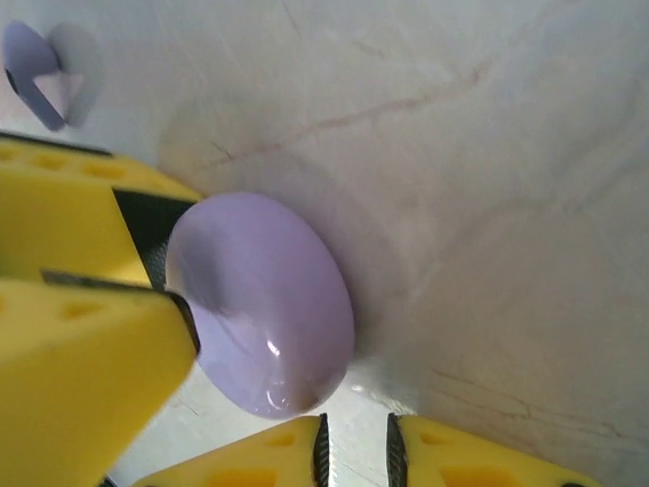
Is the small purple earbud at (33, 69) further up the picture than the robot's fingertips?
Yep.
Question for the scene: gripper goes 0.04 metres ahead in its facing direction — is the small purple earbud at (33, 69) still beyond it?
Yep.
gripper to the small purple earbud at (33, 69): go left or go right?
Left.
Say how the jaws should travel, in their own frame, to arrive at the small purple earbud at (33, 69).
0.098 metres left, 0.067 metres up, 0.079 metres forward.
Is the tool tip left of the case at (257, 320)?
Nope.
